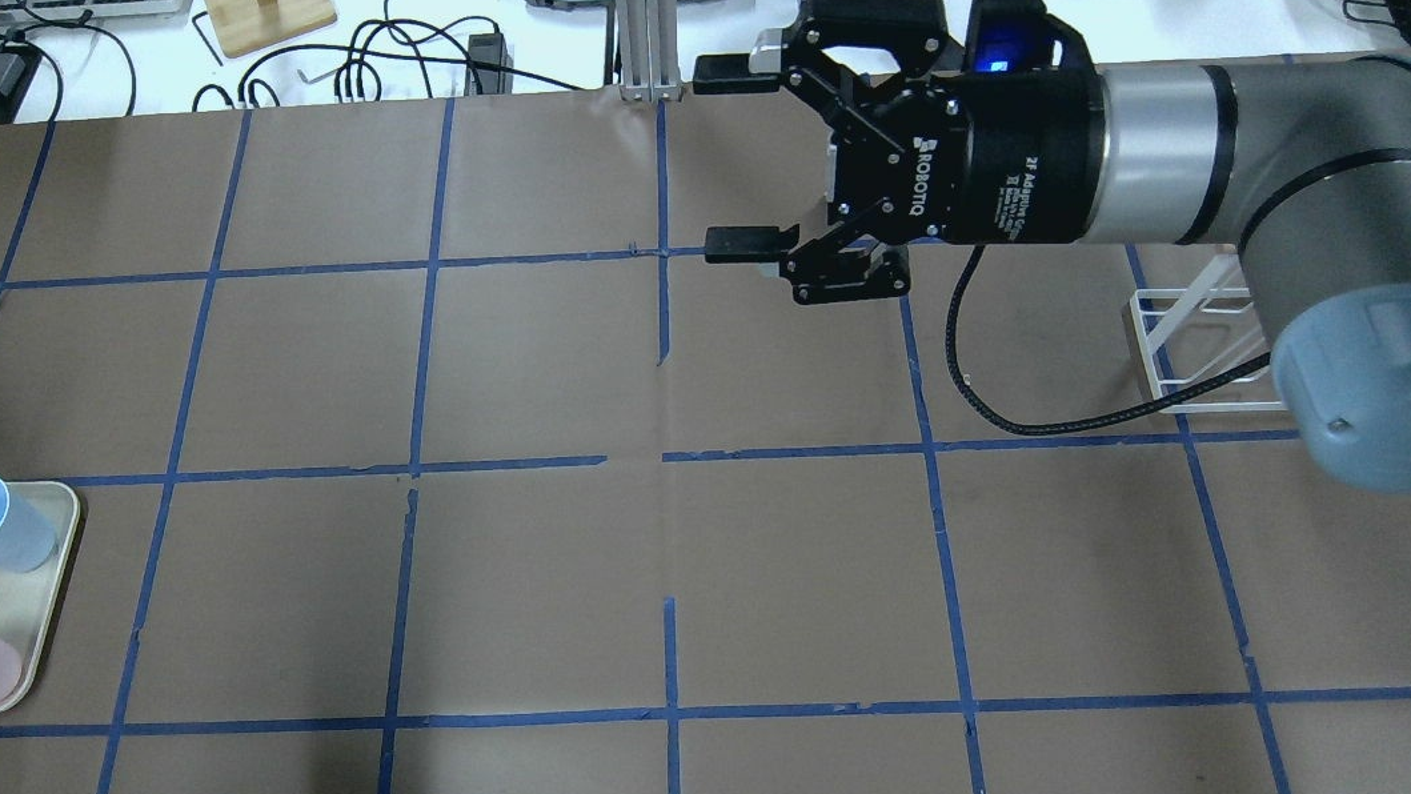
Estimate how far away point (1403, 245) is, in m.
0.32
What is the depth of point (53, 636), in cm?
84.1
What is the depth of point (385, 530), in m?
0.87
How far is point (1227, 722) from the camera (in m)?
0.76
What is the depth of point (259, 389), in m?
0.94
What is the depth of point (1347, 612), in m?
0.80
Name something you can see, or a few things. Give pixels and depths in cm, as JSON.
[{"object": "aluminium frame post", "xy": [648, 35], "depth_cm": 98.8}, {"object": "black coiled cables on desk", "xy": [473, 41], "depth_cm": 121.3}]
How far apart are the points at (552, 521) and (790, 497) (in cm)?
22.2
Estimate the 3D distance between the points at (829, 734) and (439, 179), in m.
0.72
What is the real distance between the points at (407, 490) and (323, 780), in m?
0.27
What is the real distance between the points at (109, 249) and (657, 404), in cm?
64.5
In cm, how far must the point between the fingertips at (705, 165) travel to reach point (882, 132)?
8.6
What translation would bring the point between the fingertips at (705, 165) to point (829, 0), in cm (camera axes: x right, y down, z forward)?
4.6, -4.4, -7.1
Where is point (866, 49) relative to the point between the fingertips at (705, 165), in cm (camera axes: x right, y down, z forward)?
6.0, -2.2, -7.4
